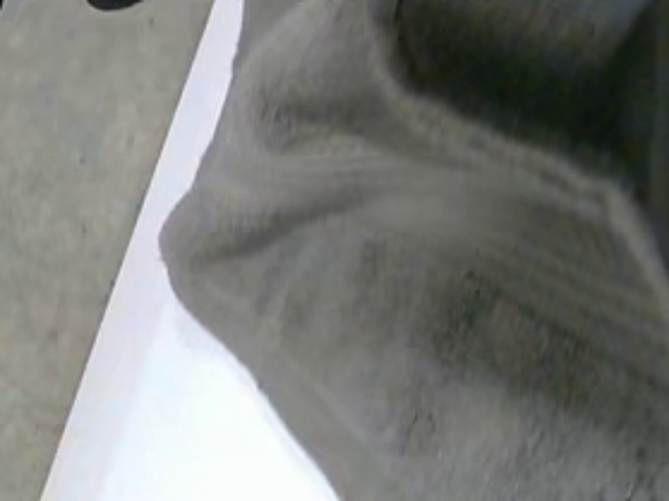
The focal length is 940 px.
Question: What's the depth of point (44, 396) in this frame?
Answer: 627 millimeters.

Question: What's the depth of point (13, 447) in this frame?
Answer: 621 millimeters.

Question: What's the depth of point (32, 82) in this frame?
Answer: 611 millimeters.

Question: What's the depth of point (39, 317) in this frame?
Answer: 623 millimeters.

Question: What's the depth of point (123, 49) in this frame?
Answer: 634 millimeters.

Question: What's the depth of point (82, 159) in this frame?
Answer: 628 millimeters.

